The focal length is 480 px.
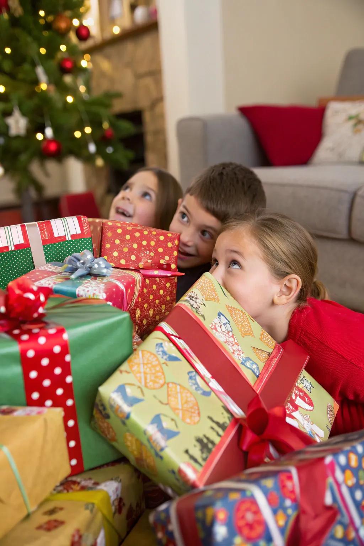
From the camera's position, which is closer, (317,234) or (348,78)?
(317,234)

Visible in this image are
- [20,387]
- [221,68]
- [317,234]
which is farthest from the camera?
[221,68]

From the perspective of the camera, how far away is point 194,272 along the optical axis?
1275 mm

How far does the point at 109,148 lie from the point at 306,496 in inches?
99.3

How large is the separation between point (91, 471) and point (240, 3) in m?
2.83

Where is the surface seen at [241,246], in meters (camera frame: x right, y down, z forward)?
(0.12, -0.06, 0.99)

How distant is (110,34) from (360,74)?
6.95 ft

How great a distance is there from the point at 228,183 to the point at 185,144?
965mm

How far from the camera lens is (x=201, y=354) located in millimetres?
725

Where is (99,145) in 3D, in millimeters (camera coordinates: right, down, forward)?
(-480, -741, 2779)

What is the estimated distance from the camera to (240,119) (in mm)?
2170

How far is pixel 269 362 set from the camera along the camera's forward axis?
83 centimetres

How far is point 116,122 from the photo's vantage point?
2.79 m

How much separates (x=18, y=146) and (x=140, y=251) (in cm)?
188

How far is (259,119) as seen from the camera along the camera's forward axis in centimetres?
215

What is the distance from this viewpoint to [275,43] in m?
2.91

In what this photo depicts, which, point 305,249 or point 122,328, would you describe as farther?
point 305,249

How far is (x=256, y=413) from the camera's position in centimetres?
66

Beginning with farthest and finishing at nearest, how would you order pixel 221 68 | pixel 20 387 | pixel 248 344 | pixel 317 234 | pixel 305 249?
pixel 221 68 > pixel 317 234 > pixel 305 249 > pixel 248 344 > pixel 20 387

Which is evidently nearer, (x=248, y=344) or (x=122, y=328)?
(x=122, y=328)

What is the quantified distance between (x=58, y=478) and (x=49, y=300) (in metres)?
0.26

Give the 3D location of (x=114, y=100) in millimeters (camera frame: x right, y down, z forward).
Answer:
(-537, -1379, 3799)

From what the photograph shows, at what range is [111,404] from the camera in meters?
0.58
